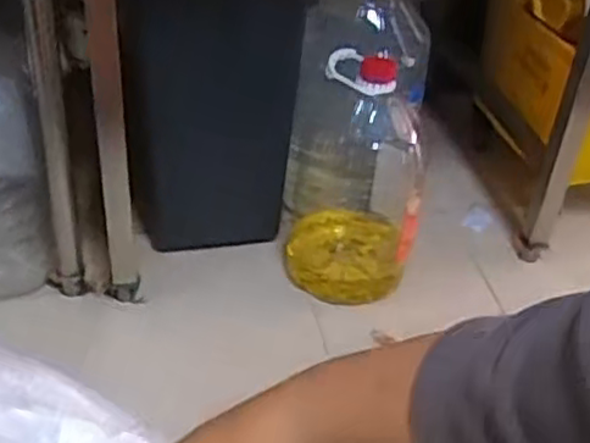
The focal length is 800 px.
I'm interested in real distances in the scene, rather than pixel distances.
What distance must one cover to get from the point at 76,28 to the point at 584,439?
3.559 ft

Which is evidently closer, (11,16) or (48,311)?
(11,16)

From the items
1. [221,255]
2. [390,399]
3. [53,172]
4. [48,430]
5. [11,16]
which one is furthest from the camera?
[221,255]

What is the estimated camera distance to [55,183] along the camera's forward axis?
1.17m

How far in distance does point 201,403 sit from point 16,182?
43.8 centimetres

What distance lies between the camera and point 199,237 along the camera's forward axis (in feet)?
4.80

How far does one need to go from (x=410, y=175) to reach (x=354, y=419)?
911mm

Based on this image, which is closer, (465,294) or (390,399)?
(390,399)

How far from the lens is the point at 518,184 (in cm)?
154.0

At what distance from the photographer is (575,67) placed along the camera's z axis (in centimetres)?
122.9

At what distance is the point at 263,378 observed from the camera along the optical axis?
49.02 inches

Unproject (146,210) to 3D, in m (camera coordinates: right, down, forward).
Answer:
(-0.262, -0.019, 1.405)

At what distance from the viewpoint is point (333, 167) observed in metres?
1.32

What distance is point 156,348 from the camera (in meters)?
1.24

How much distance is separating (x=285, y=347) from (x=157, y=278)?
22.9cm

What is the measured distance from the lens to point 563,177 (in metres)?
1.40

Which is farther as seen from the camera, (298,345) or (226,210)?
(226,210)

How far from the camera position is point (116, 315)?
1.23m

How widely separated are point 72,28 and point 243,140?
33.5 cm

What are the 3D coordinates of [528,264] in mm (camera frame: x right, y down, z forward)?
(414, 76, 1415)

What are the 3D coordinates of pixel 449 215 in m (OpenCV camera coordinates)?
(0.294, -0.012, 1.520)

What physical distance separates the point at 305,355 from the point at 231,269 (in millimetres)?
182

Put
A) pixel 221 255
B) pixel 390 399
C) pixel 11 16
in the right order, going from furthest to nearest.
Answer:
pixel 221 255 → pixel 11 16 → pixel 390 399
